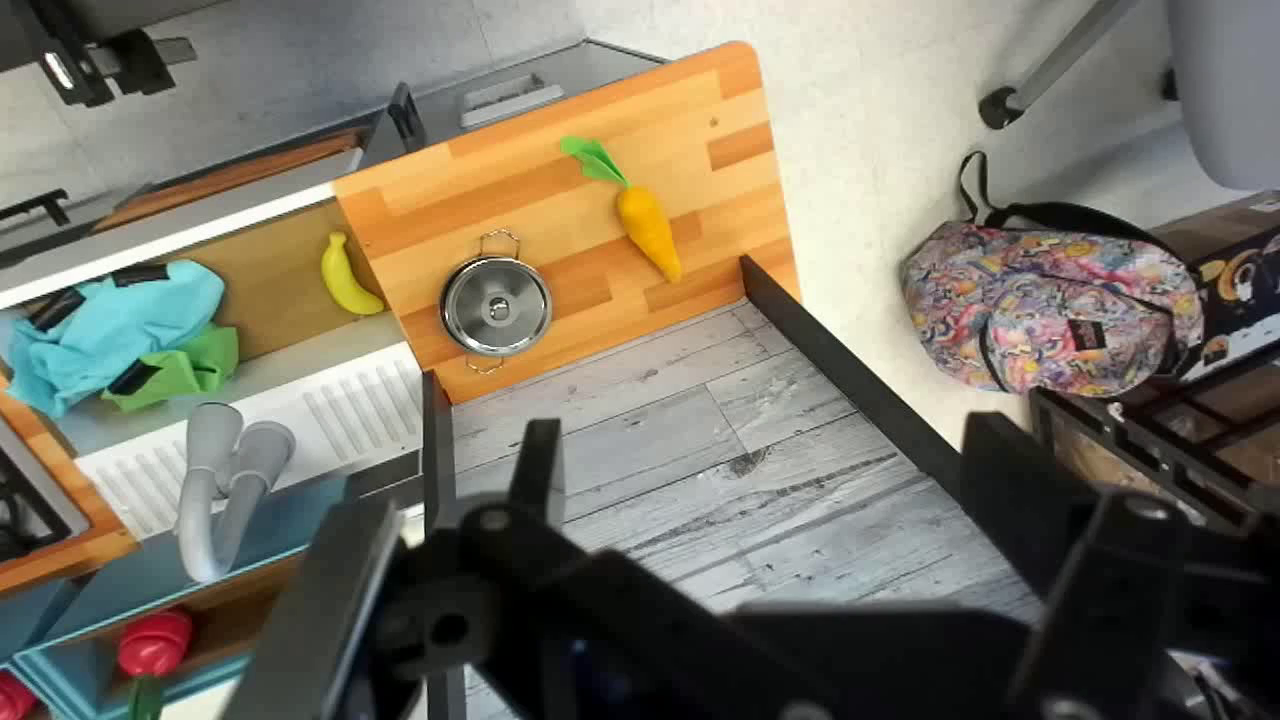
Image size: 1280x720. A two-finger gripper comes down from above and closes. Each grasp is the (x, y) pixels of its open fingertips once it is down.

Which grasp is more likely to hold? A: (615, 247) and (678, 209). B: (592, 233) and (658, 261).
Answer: A

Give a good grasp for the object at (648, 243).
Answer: [[611, 226], [662, 188]]

